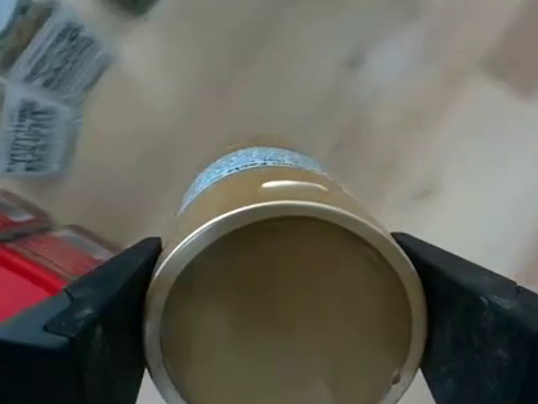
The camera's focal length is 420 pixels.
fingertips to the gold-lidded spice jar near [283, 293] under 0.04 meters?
yes
